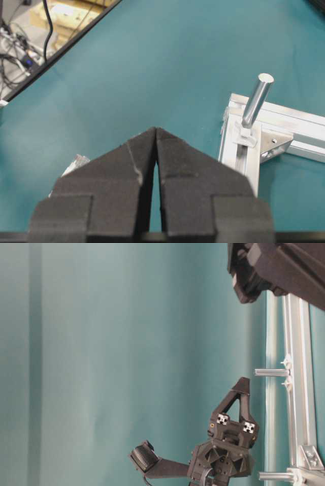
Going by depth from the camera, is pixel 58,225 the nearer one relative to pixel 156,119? yes
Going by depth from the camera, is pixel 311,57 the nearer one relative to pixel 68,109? no
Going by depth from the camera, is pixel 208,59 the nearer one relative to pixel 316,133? no
